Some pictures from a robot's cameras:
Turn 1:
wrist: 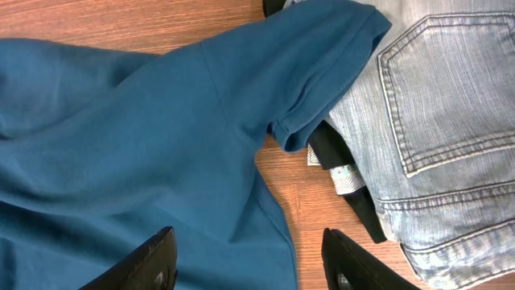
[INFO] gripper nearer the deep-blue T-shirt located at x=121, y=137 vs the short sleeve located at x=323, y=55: The short sleeve
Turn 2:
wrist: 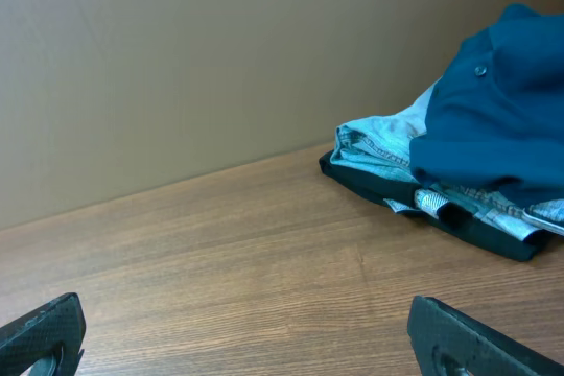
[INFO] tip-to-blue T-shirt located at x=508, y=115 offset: Right 21.0 centimeters / up 1.0 centimeters / forward 20.8 centimeters
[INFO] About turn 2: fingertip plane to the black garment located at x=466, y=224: 19.7 centimeters
